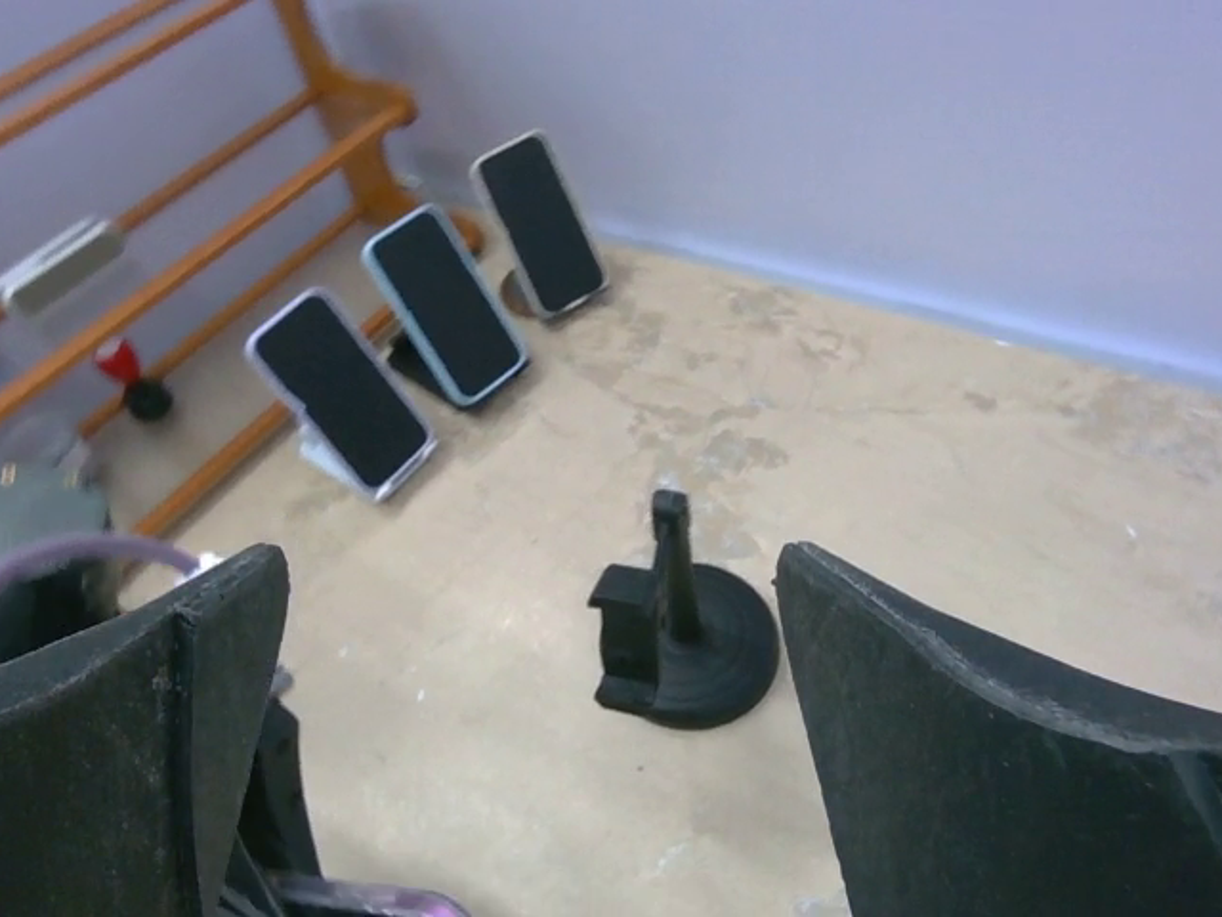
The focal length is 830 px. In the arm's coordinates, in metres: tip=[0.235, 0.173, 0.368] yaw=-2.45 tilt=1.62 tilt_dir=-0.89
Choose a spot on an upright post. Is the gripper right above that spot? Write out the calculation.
Upright post: pixel (686, 640)
Where the gripper would land: below the picture
Offset right in the picture ≈ 0.023 m
Offset up in the picture ≈ 0.172 m
Picture right, in the arm's axes = (cos(yaw), sin(yaw)) = (cos(-2.45), sin(-2.45)) = (-0.770, -0.638)
Picture up, in the arm's axes = (-sin(yaw), cos(yaw)) = (0.638, -0.770)
Move = offset right × picture right + offset up × picture up = 0.023 × (-0.770, -0.638) + 0.172 × (0.638, -0.770) = (0.092, -0.147) m
Goal = tip + move = (0.235, 0.173) + (0.092, -0.147) = (0.327, 0.026) m
Distance to move = √(0.092² + (-0.147)²) = 0.173 m
Lined up (within 0.02 m)? 0.173 ≥ 0.02, so no
